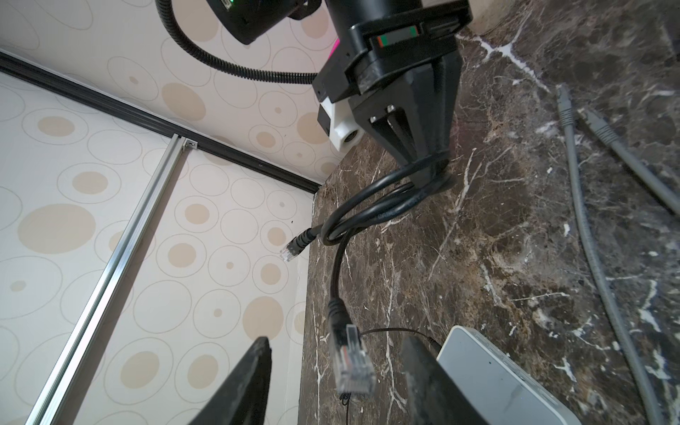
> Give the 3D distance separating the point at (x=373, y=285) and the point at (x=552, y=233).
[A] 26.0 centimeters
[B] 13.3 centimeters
A
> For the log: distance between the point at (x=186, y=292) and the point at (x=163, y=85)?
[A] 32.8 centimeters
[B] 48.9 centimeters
B
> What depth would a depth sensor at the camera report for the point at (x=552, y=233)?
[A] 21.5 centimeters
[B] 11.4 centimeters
A
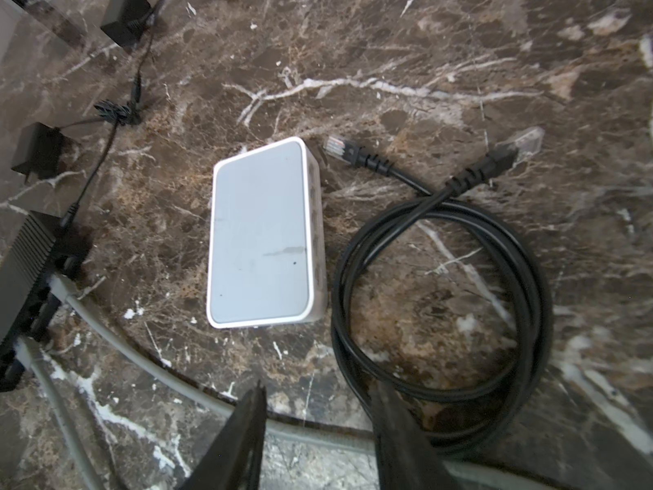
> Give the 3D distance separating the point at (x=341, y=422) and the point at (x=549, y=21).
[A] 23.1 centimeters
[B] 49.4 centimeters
A
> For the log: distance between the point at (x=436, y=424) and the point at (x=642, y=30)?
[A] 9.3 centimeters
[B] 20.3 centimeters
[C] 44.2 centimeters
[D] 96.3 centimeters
B
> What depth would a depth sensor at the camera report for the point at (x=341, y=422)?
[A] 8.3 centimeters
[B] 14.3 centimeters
B
